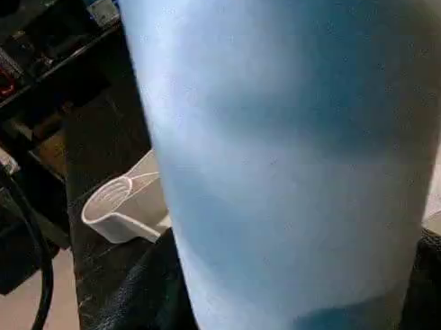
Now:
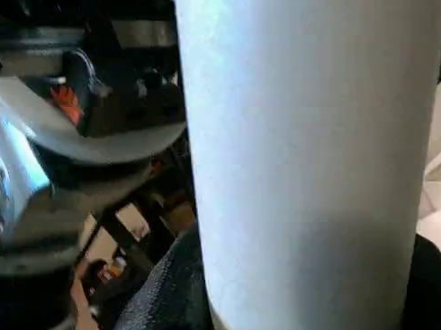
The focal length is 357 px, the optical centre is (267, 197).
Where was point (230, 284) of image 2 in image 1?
moved
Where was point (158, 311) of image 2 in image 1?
on the gripper
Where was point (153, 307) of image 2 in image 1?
on the gripper
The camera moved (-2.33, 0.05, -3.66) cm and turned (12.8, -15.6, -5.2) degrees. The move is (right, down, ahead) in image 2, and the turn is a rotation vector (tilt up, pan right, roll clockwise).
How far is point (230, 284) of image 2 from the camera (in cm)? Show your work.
Same point in image 1: it moved, so can't triangulate
Depth ≈ 6.2 cm
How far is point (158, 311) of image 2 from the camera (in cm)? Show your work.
Same point in image 1: it moves with the camera, so can't triangulate
Depth ≈ 6.4 cm
